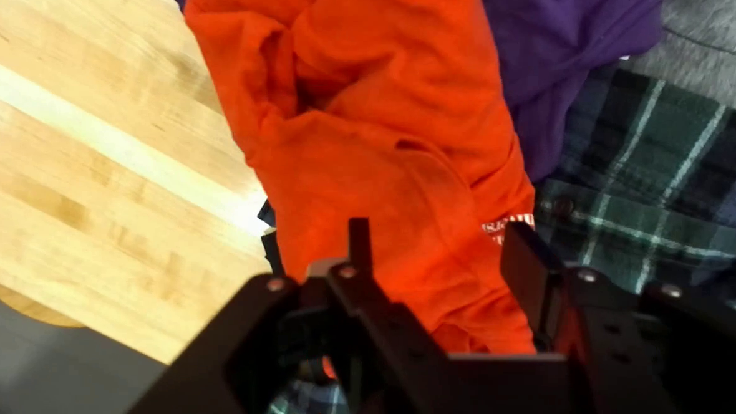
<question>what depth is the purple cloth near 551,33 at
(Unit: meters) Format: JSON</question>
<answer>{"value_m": 0.232}</answer>
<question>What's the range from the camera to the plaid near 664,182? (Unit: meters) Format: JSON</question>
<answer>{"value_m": 0.237}</answer>
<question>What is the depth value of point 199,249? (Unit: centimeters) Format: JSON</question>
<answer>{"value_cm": 39.1}</answer>
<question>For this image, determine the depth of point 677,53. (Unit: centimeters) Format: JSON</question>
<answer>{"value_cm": 23.4}</answer>
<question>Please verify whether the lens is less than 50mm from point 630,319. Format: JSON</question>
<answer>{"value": false}</answer>
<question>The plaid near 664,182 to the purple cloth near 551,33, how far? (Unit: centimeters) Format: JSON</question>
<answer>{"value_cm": 9.6}</answer>
